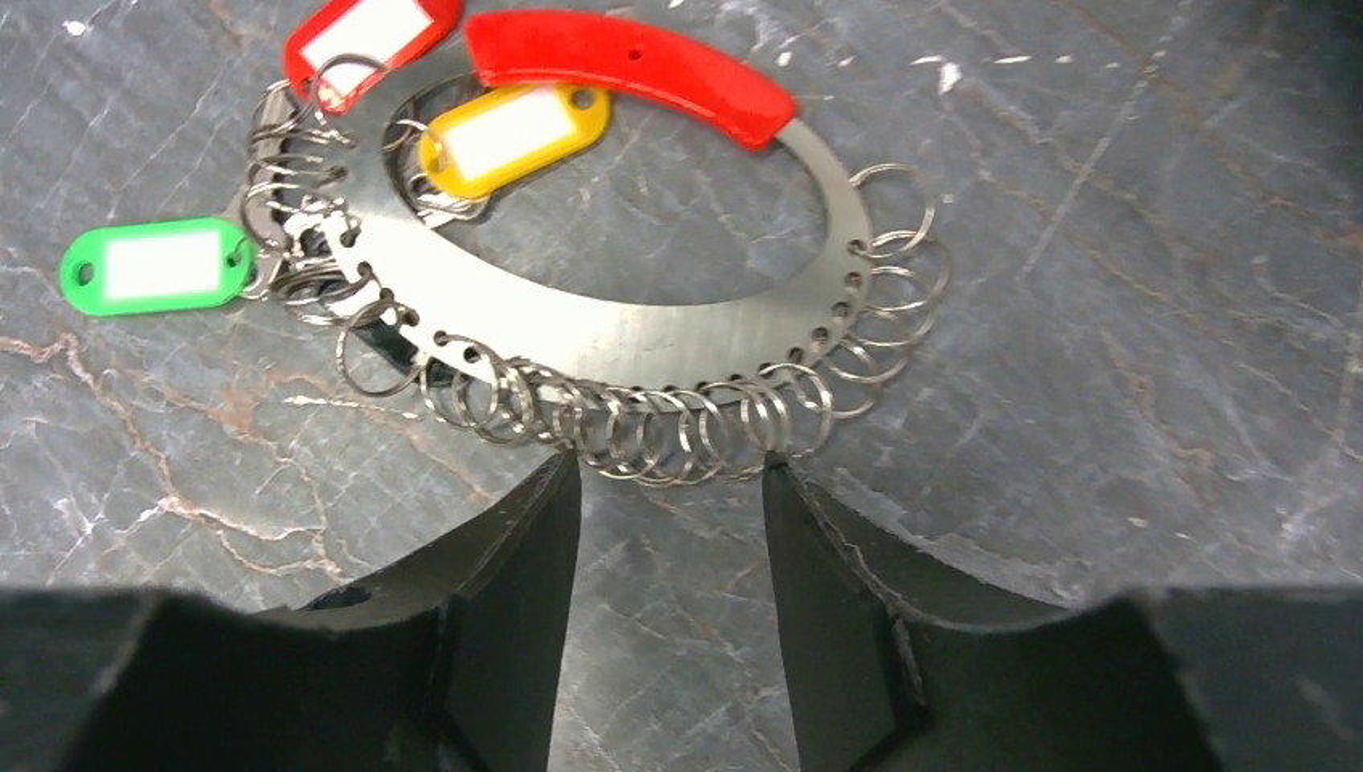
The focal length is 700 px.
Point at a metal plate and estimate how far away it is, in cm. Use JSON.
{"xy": [627, 344], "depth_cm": 17.1}
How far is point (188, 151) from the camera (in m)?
0.173
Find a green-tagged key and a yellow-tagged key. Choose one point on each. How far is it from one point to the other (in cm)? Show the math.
Green-tagged key: at (158, 266), depth ≈ 16.8 cm
Yellow-tagged key: at (523, 127), depth ≈ 16.9 cm
Gap in the image plane ≈ 9.5 cm
Depth gap = 16.9 − 16.8 = 0.1 cm
Straight-line distance = √(gap in the image plane² + depth gap²) = √(9.5² + 0.1²) = 9.5 cm
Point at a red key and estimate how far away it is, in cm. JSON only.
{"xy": [384, 31], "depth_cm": 17.1}
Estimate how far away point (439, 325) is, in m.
0.169
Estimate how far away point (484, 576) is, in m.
0.082
